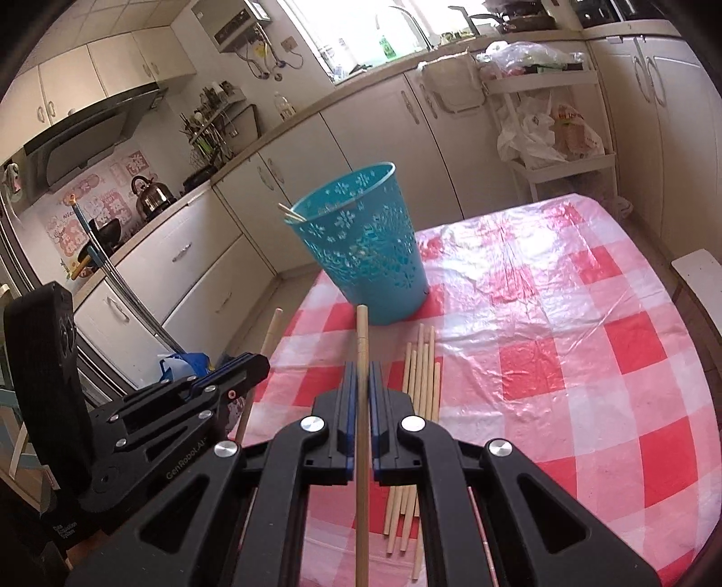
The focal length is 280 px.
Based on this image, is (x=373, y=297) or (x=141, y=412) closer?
(x=141, y=412)

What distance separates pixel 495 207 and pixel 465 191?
145 mm

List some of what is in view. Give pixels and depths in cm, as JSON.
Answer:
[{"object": "loose chopsticks", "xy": [422, 375], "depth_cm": 25.4}, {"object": "basket", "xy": [361, 244], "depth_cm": 25.5}, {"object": "table", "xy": [564, 316], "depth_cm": 21.7}]

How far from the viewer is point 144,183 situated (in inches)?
44.74

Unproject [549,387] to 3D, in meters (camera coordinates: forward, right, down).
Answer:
(0.181, 0.152, 0.069)

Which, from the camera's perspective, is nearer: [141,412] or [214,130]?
[141,412]

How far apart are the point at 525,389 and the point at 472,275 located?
170 millimetres

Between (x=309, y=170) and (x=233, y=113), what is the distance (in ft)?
3.174

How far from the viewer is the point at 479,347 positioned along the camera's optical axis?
246 millimetres

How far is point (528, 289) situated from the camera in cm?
26.4

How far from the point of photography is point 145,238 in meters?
0.925

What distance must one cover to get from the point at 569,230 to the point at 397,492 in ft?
1.200

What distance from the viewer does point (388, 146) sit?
0.965m

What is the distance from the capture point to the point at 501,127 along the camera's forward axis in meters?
0.690

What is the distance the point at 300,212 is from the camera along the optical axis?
12.49 inches

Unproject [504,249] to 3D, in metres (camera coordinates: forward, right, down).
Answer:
(0.329, 0.187, -0.071)

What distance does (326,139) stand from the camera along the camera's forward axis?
1.001 metres

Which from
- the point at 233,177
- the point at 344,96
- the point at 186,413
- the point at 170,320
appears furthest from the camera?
the point at 233,177
